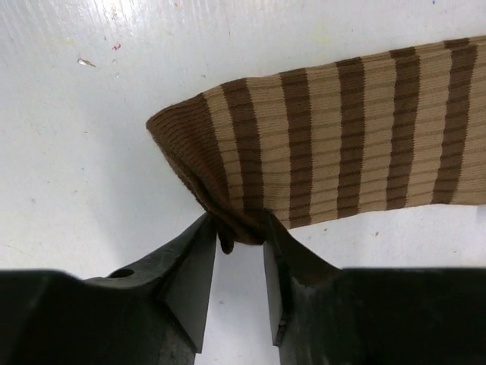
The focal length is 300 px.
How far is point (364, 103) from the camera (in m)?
0.133
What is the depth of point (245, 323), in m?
0.194
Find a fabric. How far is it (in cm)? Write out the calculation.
Pixel: (378, 132)
Endpoints: (313, 66), (342, 217)
Apparent size = √((342 - 313)² + (217 - 66)²) = 154 px
Actual size ≈ 7.6 cm
Depth = focal length · actual size / apparent size = 300 · 7.6 / 154 = 14.8 cm
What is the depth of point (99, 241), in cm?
15.8
